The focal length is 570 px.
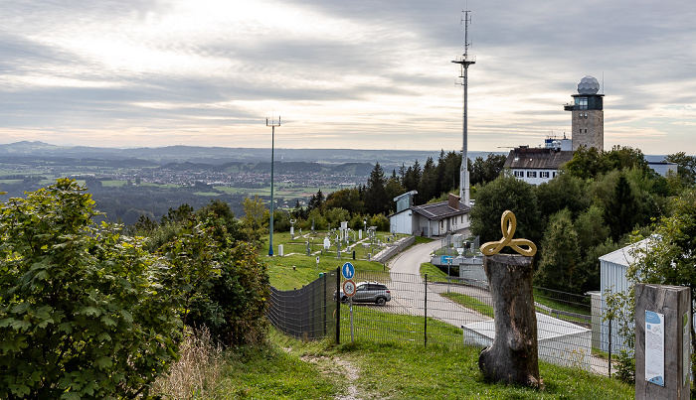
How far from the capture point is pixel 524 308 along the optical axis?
360 inches

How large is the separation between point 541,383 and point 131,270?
670cm

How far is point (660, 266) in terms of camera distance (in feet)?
33.4

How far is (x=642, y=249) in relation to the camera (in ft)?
35.8

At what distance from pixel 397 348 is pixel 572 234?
94.1ft

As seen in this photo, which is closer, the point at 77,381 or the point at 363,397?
the point at 77,381

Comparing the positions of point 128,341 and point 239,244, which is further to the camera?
point 239,244

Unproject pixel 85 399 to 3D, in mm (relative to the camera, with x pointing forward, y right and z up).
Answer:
(4750, -2197, -1670)

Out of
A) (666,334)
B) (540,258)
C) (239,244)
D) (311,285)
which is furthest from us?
(540,258)

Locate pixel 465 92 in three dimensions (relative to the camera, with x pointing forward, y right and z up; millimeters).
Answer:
(62281, 12907, 11763)

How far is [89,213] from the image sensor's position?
5324 millimetres

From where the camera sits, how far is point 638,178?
60.5 metres

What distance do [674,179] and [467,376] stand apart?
68.7 meters

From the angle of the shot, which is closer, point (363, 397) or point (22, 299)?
point (22, 299)

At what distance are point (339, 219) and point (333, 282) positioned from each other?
170ft

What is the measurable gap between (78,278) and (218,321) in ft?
19.2

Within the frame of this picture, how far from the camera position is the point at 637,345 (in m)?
7.36

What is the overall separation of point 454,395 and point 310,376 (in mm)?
2612

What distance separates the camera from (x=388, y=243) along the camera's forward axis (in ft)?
156

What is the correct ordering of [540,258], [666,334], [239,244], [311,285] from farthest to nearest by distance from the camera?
[540,258] > [311,285] > [239,244] > [666,334]

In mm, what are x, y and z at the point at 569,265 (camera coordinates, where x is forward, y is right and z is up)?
(37156, 14458, -4289)

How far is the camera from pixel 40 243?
491 centimetres

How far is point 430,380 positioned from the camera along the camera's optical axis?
9.39m
